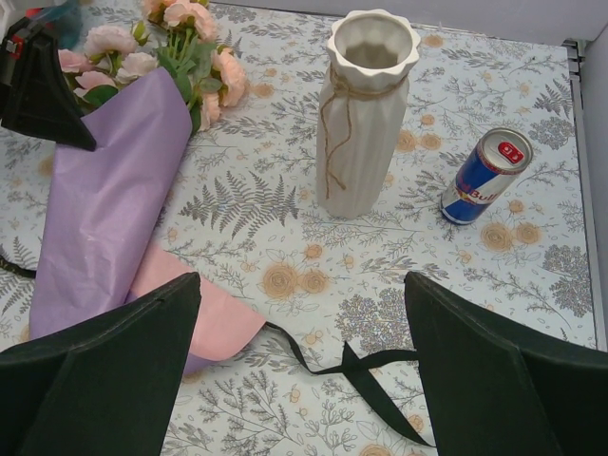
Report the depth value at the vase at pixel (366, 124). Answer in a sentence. The vase at pixel (366, 124) sits about 12.3 in away.
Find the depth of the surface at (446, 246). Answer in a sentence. The surface at (446, 246) sits about 18.4 in away.
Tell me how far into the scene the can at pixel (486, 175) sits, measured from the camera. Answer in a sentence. It's 14.6 in away.
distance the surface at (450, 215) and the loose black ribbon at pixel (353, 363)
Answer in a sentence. I'd say 8.5 in.
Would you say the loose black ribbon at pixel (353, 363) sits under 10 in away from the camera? No.
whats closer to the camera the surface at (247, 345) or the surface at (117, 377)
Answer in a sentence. The surface at (117, 377) is in front.
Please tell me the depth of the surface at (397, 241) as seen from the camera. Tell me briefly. 18.5 in.
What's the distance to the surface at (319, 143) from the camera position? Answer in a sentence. It's about 14.6 in away.
